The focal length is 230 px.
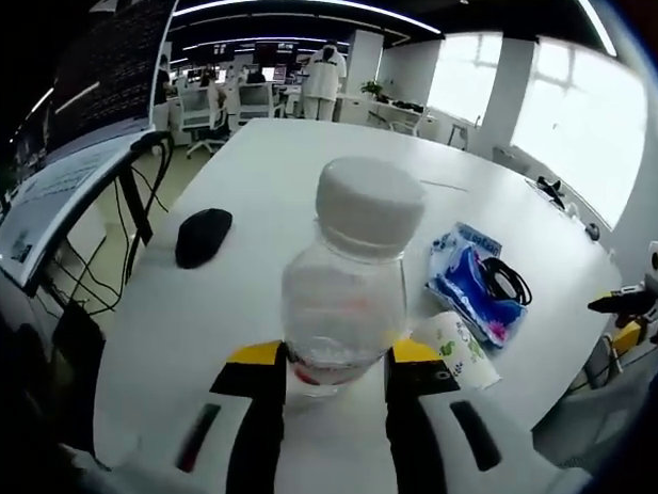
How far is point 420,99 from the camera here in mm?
3779

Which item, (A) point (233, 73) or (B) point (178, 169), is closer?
(B) point (178, 169)

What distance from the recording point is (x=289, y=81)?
2513mm

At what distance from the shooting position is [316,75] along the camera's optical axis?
2008 mm

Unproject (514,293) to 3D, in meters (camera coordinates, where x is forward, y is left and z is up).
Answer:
(0.259, -0.291, -0.076)

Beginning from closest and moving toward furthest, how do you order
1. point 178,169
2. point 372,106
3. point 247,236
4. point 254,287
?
point 254,287
point 247,236
point 178,169
point 372,106

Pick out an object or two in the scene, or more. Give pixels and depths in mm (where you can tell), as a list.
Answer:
- clear plastic bottle (344,295)
- paper cup (456,351): 142 mm
- black computer mouse (203,236): 244 mm
- white cap (368,206): 51 mm
- blue plastic packet (472,281): 236 mm
- coiled black cable (506,281)

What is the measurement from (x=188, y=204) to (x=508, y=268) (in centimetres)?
55.0

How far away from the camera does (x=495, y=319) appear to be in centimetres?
21.4

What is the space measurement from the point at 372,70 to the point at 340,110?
296.5cm

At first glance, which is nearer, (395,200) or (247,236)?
(395,200)

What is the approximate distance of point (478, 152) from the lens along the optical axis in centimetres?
129.6

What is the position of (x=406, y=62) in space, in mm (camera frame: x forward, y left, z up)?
(3892, -1878, 4542)

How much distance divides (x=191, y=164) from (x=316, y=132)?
210.1 centimetres

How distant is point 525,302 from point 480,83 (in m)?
3.891

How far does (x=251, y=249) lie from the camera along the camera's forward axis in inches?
10.79

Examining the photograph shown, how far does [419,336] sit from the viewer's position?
0.171m

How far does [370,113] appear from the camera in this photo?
2.828m
